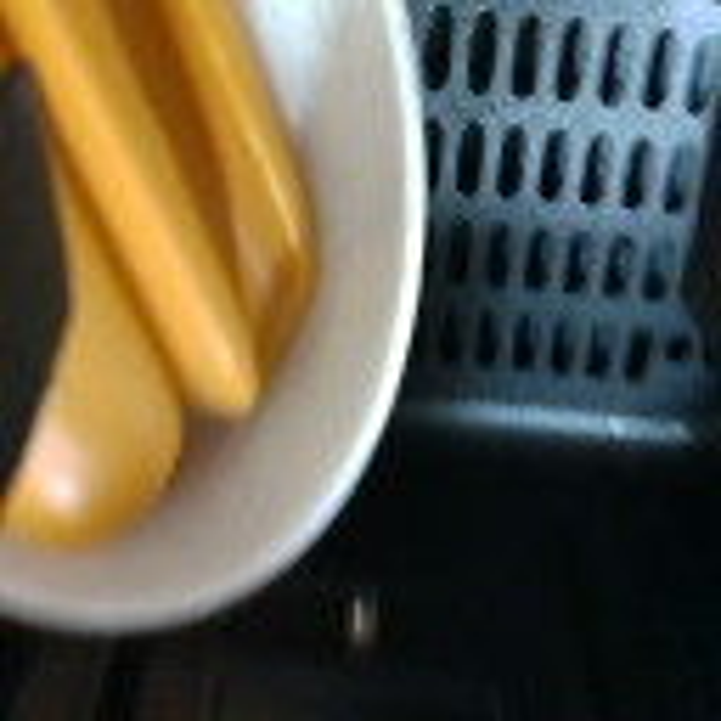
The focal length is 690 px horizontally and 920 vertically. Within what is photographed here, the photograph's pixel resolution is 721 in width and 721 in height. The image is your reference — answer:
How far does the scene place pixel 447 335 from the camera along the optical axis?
8.84 inches

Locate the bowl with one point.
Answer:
(335,340)

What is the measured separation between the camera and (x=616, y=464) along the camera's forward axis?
22.5cm

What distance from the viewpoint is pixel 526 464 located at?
226 millimetres

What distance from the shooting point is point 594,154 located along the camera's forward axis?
0.207 m

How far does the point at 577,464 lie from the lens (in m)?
0.226

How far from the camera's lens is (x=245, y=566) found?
0.166 m
